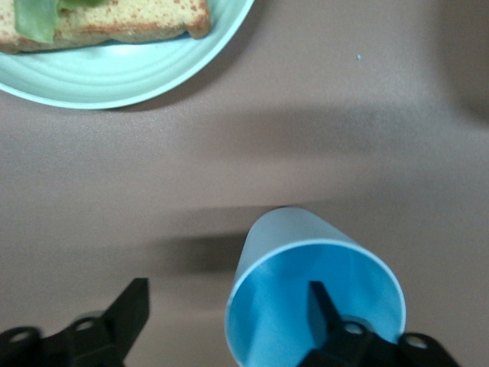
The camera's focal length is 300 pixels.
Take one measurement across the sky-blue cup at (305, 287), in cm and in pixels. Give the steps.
True size ≈ 6.9 cm
Edge pixels: (232, 287), (399, 287)
Size in pixels = 399 - 232 = 167 px
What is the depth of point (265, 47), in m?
0.179
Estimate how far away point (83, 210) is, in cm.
19.5
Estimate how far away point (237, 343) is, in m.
0.133
